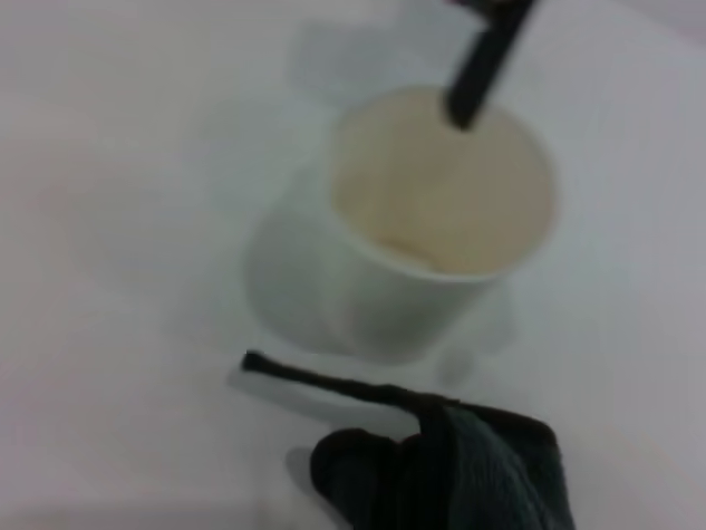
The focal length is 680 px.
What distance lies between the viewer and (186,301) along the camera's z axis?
249 mm

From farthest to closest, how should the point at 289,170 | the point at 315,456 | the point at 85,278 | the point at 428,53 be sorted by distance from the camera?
1. the point at 428,53
2. the point at 289,170
3. the point at 85,278
4. the point at 315,456

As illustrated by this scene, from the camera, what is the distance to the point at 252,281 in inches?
10.11

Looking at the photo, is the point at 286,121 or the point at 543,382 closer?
the point at 543,382

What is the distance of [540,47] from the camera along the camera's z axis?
349 millimetres

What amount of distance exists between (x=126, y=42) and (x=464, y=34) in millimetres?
163

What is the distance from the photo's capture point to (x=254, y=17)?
330 mm

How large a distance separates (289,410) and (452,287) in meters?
0.09

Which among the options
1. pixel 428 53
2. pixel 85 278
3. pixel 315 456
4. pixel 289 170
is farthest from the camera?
pixel 428 53

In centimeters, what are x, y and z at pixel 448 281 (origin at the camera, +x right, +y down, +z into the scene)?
(2.5, 0.4, 17.4)

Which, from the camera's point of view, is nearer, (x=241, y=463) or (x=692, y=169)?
(x=241, y=463)

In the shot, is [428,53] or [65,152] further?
[428,53]

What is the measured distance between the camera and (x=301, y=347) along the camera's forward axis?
0.25m

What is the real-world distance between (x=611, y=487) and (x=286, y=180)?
0.554 ft

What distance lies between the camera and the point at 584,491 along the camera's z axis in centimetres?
23.6

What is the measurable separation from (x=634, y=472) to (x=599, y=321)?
0.191 ft

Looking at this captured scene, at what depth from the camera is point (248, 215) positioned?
0.27 m

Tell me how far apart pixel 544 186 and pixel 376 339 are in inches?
3.01

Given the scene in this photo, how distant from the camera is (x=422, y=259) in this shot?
10.12 inches

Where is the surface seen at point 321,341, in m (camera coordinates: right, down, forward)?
(-0.011, 0.028, 0.249)

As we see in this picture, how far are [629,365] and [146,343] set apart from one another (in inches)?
7.10

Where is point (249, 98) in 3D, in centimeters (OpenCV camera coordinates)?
(-4.6, -7.4, 30.3)

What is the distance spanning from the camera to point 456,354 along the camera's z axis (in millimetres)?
255
